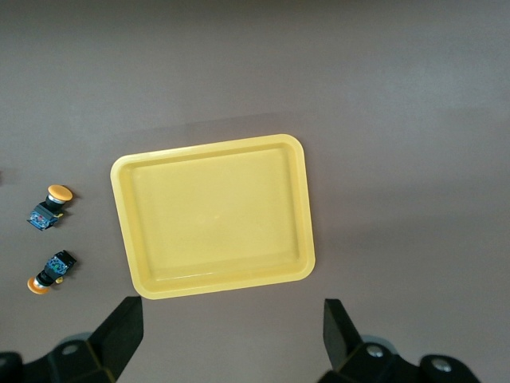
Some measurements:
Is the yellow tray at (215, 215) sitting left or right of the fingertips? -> Left.
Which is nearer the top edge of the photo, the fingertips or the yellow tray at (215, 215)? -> The yellow tray at (215, 215).
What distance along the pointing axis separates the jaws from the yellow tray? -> Roughly 40.6cm.
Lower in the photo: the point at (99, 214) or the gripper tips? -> The gripper tips.
